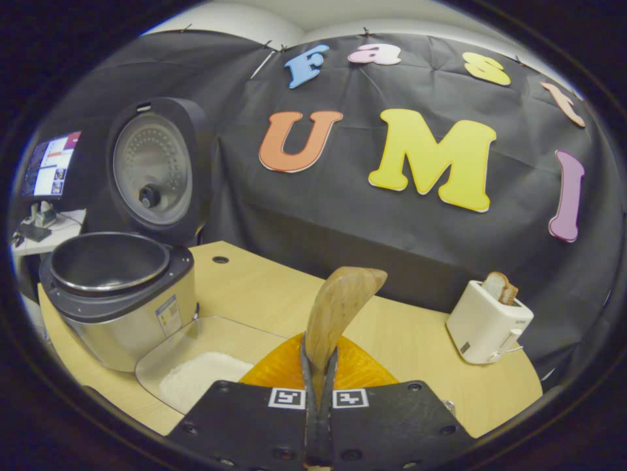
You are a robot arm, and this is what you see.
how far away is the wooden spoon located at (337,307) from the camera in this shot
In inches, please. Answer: About 4.1 inches from the camera.
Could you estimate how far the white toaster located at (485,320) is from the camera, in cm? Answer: Depth: 28.6 centimetres.
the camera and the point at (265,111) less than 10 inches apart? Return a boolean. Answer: False
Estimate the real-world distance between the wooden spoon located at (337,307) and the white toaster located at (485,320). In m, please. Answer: About 0.419 metres apart.
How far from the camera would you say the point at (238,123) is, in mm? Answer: About 817 millimetres from the camera.
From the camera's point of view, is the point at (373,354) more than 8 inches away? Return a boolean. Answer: True
